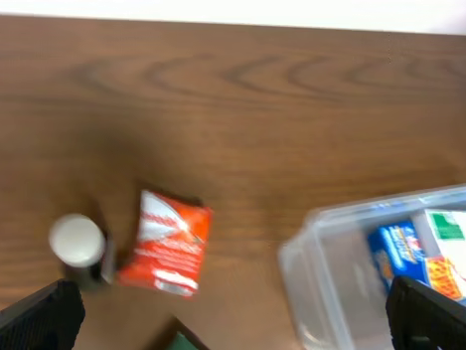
Operator: To tow the red packet at x=163, y=267 further from the centre of the photo, which side of it should the rope be tied to, right or left?
Robot: left
Operator: Which edge of the red packet at x=163, y=267, right or left as the camera sees it, should a person grab to hold it at the end nearest the gripper?
Robot: right
